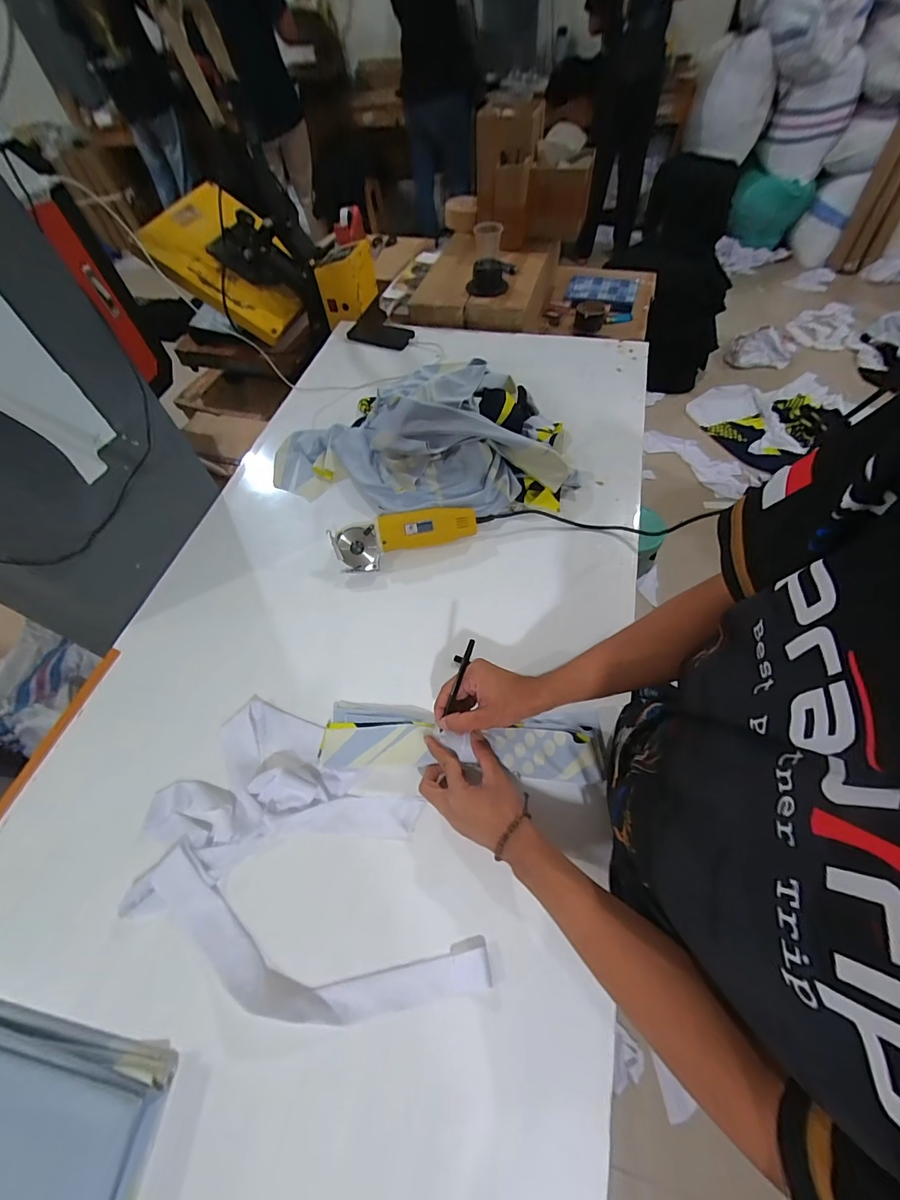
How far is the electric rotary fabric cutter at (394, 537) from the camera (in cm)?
74.0
